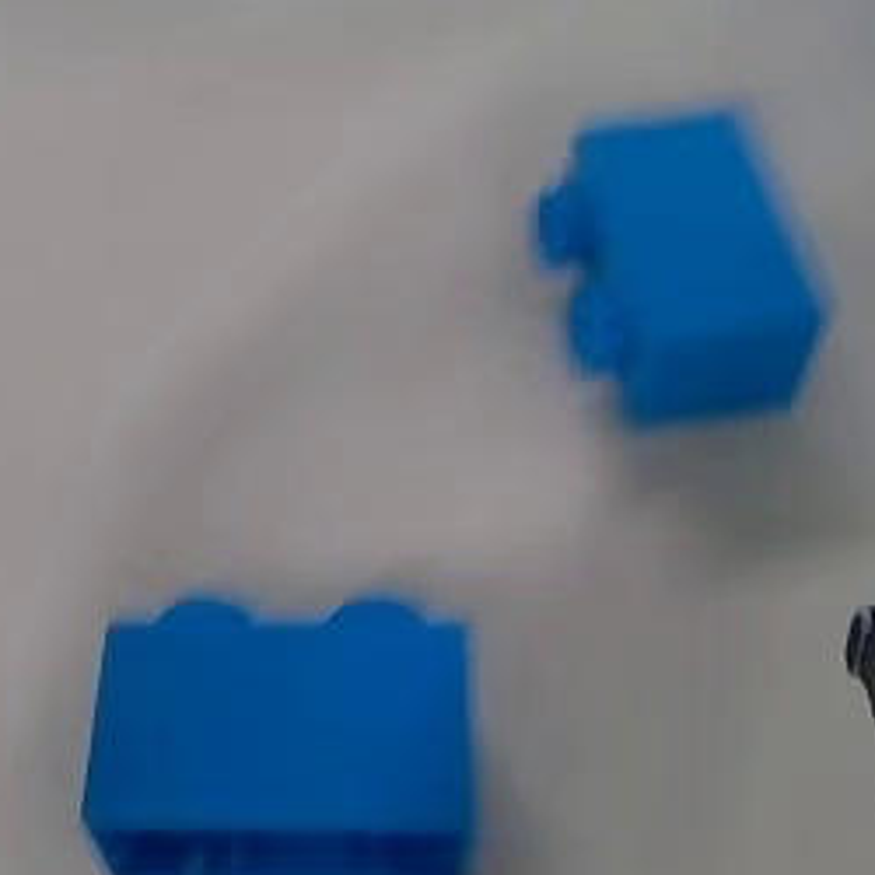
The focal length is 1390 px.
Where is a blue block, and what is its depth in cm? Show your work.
Location: (267, 750)
Opposite edges: (92, 743), (470, 743)
Span in pixels = 470 - 92 = 378 px
Physical span: about 3.2 cm
Depth = focal length * physical span / span in pixels = 1390 * 3.2 / 378 = 11.8 cm
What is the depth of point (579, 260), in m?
0.163
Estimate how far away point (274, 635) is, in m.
0.122
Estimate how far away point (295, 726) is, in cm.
11.9
